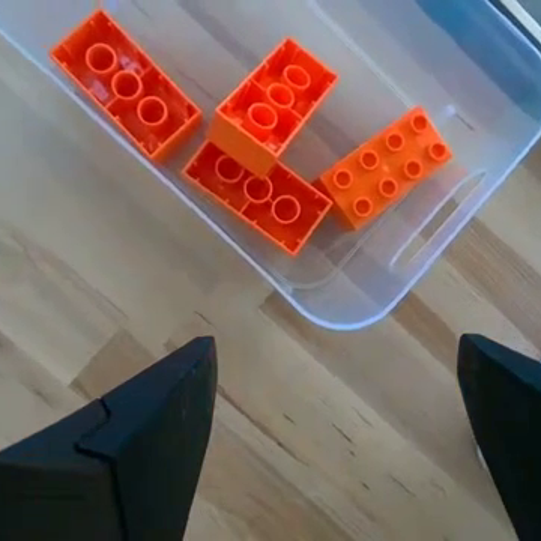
Prompt: After turning the image a quarter turn clockwise, would the orange block @ <98, 54> sit below or above the orange brick @ <395, 160>?
Response: above

Prompt: If you cropped rows off the bottom of the photo one at a time, which of the orange brick @ <395, 160> or the orange block @ <98, 54> would disappear first?
Response: the orange brick

Prompt: Imagine showing someone this image flipped left-to-right; which object would they see farther left, the orange brick @ <395, 160> or the orange block @ <98, 54>?
Response: the orange brick

